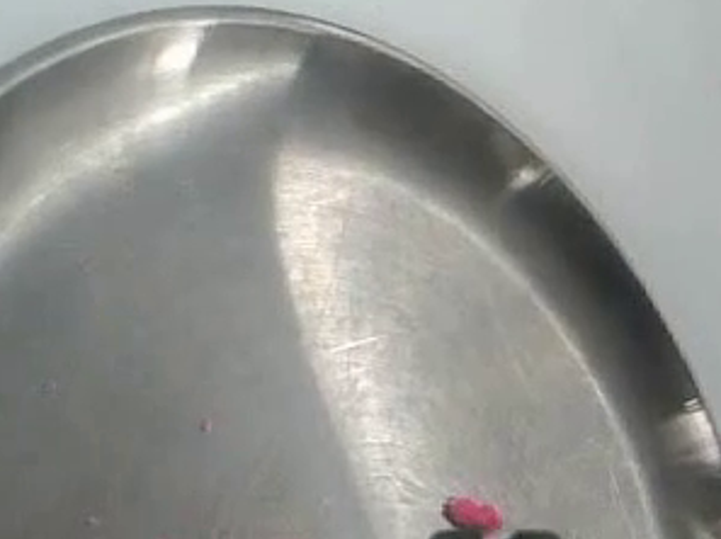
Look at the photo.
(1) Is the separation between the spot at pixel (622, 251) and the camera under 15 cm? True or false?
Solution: False.
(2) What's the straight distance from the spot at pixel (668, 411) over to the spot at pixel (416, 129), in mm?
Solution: 108 mm.
